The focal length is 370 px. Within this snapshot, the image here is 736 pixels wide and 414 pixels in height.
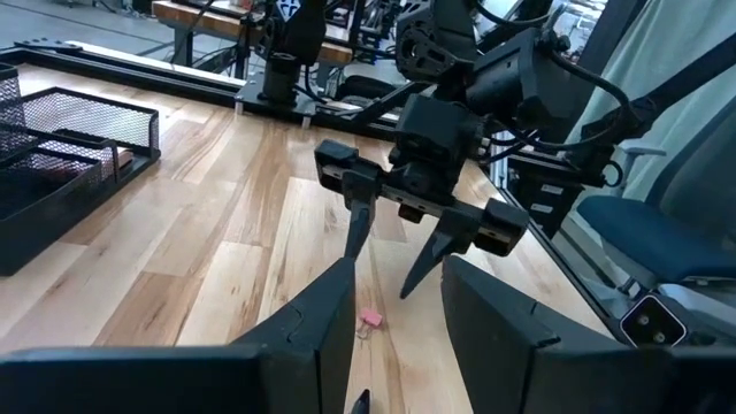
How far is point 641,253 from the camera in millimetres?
1375

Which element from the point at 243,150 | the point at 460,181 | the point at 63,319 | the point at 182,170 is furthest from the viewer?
the point at 460,181

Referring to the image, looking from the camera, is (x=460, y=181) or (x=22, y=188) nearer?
(x=22, y=188)

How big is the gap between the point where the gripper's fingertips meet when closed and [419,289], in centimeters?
23.1

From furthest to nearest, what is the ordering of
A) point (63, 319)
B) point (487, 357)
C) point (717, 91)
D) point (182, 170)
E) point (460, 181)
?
point (717, 91)
point (460, 181)
point (182, 170)
point (63, 319)
point (487, 357)

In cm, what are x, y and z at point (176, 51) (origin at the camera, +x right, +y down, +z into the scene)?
(-80.1, -65.8, 152.4)

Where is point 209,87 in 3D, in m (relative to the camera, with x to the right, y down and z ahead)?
(-0.268, -0.204, 0.618)

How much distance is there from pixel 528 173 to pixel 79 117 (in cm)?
67.5

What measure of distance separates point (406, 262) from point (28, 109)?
0.39 meters

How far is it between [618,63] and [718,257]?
171.4 cm

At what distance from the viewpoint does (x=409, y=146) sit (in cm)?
30.2

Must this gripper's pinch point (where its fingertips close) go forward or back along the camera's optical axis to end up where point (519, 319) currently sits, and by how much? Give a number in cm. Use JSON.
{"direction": "back", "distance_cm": 4.2}

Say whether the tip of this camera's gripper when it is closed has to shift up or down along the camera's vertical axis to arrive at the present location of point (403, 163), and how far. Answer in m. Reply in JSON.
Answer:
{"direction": "up", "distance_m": 0.058}

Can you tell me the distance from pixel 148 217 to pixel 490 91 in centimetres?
30.6

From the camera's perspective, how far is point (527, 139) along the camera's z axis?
280 millimetres

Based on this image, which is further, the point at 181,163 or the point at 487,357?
the point at 181,163

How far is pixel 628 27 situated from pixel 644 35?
0.548 ft

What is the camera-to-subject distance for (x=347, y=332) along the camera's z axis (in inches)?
3.32

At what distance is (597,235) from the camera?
5.322 feet

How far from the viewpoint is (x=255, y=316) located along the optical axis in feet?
0.86

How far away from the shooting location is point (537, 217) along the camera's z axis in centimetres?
74.5

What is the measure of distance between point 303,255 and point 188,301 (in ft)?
0.34

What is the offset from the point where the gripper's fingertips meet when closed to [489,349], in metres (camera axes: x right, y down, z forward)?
(0.014, 0.009, -0.035)

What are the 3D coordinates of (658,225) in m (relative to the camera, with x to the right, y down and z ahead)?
(1.201, 0.065, 1.538)

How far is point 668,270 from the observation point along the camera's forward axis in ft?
4.25

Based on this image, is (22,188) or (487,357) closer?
(487,357)

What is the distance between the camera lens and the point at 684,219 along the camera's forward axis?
5.271 ft
